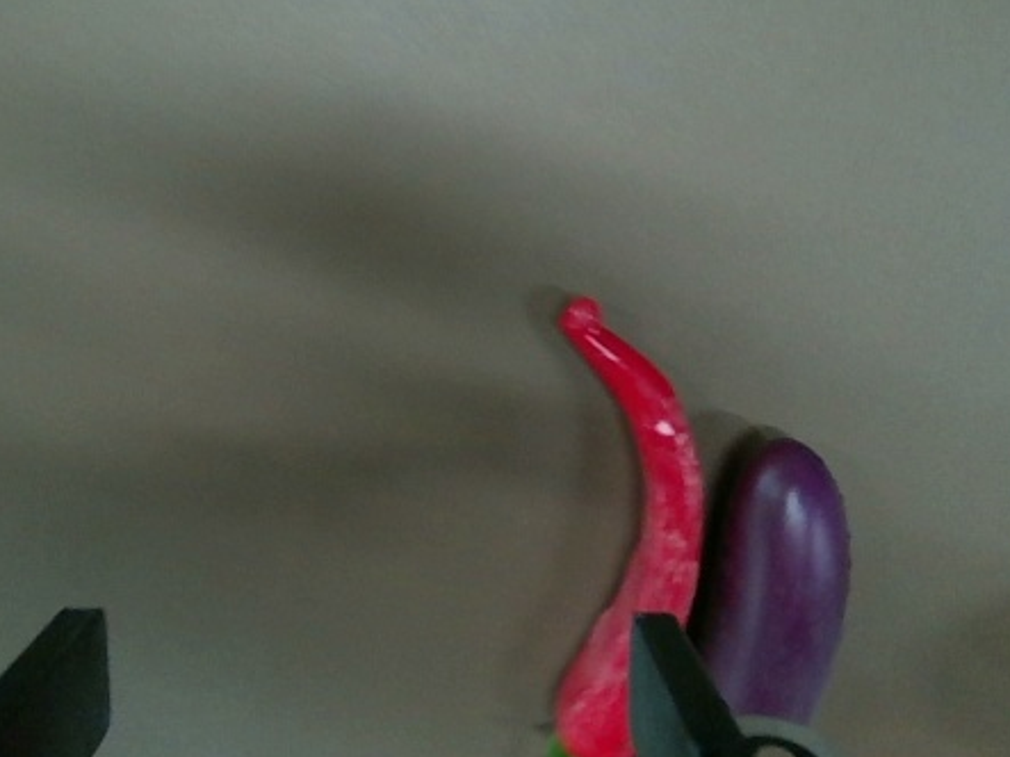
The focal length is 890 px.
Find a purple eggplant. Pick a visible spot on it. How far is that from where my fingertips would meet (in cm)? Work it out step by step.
Where the fingertips would meet: pixel (371, 631), depth ≈ 16.4 cm
Purple eggplant: pixel (771, 619), depth ≈ 27.5 cm
Forward = object depth − fingertip depth = 27.5 − 16.4 = 11.1 cm
Right of the fingertips ≈ 11.8 cm
Down from the fingertips ≈ 3.8 cm
Distance = √(forward² + right² + down²) = √(11.1² + 11.8² + 3.8²) = 16.6 cm
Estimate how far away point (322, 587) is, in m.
0.295
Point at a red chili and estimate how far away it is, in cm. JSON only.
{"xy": [593, 737], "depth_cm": 29.1}
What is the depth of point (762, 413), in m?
0.283
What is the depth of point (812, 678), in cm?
27.9
